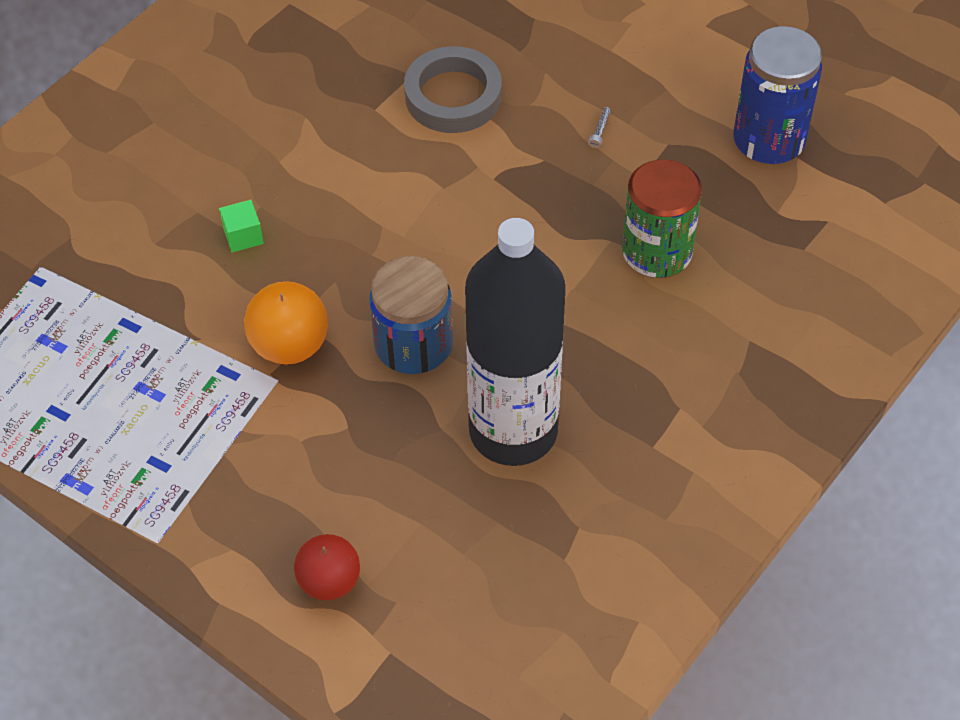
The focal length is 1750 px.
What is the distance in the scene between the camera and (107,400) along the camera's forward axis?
1.742 metres

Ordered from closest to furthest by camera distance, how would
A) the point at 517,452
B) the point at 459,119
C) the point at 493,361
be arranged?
the point at 493,361 < the point at 517,452 < the point at 459,119

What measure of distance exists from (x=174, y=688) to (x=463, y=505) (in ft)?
2.893

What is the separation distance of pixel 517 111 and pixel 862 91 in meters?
0.389

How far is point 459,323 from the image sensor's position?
1.791m

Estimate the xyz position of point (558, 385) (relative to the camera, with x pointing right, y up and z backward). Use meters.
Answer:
(0.073, -0.024, -1.629)

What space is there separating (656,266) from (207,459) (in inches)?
19.56

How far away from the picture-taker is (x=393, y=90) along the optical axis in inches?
77.62

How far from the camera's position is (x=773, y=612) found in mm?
2449

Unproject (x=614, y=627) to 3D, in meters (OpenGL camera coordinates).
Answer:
(0.123, -0.245, -1.600)

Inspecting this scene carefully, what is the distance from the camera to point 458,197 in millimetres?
1884

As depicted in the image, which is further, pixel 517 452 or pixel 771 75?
pixel 771 75

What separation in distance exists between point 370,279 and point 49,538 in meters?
0.930

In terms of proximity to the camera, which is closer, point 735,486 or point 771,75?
point 735,486

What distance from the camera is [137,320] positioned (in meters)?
1.797

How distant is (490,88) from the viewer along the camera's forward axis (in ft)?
6.363

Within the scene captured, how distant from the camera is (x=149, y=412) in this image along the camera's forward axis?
173.4 centimetres

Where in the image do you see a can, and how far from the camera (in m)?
(661, 218), 1.735 m
